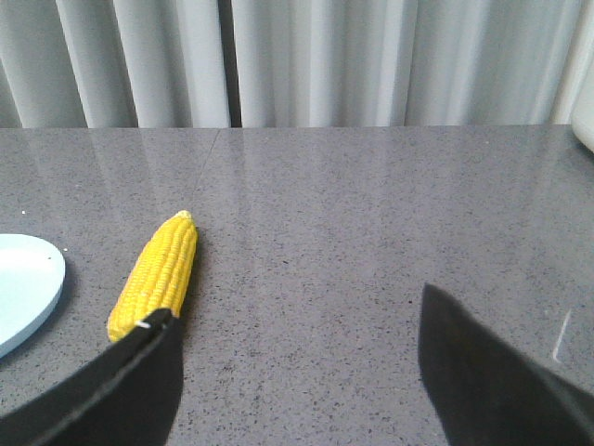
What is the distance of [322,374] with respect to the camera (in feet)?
1.124

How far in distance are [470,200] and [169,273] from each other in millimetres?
366

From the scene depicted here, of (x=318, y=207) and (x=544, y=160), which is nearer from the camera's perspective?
(x=318, y=207)

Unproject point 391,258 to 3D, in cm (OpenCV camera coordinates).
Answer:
(9.8, 4.7, 45.9)

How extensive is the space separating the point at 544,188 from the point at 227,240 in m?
0.397

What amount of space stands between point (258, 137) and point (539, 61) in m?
0.450

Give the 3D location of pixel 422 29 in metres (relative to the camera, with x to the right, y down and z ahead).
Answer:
(0.193, -0.274, 0.691)

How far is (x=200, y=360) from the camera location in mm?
355

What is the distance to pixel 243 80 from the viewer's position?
0.720 metres

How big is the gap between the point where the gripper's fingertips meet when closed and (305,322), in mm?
277

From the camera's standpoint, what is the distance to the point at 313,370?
1.135 feet

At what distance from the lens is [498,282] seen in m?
0.426

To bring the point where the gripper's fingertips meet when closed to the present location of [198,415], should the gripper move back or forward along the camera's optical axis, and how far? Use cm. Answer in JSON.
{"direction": "forward", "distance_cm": 19.9}

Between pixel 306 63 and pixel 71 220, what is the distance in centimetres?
40.4

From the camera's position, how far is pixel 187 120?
783mm

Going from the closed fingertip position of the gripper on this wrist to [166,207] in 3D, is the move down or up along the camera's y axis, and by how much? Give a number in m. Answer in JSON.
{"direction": "up", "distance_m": 0.037}

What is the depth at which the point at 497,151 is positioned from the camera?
667mm

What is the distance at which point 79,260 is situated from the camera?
0.462 metres

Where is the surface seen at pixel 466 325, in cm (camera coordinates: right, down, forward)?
(3.6, 2.4, 9.6)

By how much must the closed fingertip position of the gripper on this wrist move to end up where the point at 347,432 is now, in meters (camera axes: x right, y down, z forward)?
(0.032, 0.114, 0.188)

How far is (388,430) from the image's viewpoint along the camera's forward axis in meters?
0.305

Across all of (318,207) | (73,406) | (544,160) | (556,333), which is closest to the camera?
(73,406)

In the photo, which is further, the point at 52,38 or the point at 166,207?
the point at 52,38

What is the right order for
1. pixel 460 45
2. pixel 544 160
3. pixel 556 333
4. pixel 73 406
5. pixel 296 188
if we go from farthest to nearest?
pixel 460 45 > pixel 544 160 > pixel 296 188 > pixel 556 333 > pixel 73 406

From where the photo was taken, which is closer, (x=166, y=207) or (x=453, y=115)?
(x=166, y=207)

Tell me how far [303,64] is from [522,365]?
677 millimetres

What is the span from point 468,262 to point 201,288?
0.259m
